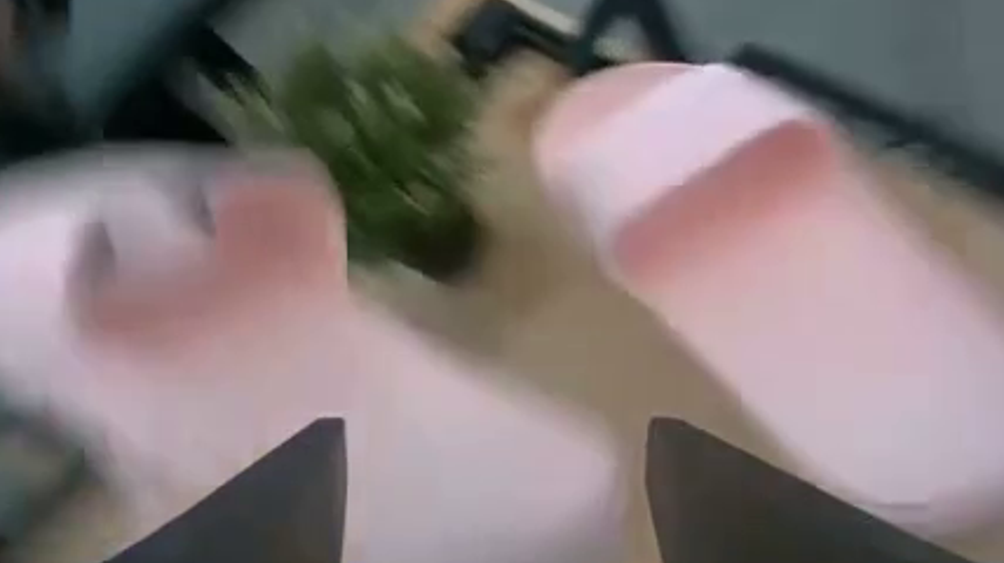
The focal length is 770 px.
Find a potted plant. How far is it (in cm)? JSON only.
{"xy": [374, 155], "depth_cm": 47.1}
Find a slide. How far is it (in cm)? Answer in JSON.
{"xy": [163, 329], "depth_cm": 22.0}
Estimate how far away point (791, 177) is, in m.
0.279
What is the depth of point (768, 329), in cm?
26.9
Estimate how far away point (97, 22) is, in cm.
99.9
